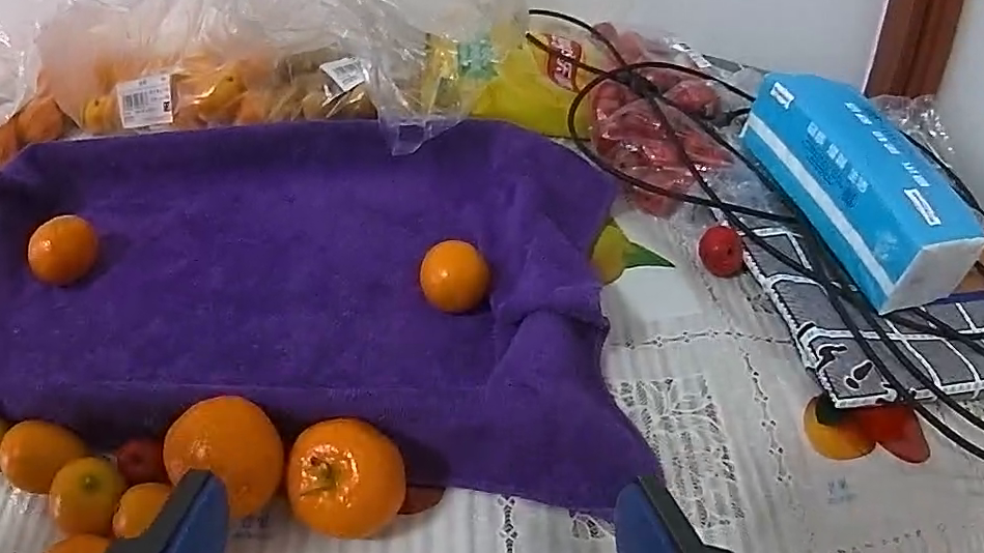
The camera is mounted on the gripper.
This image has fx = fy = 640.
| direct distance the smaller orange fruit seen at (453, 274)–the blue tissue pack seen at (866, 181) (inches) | 9.0 |
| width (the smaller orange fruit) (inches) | 1.3 |
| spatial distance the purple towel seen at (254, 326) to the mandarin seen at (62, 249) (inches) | 4.8 |
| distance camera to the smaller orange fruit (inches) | 11.4 |
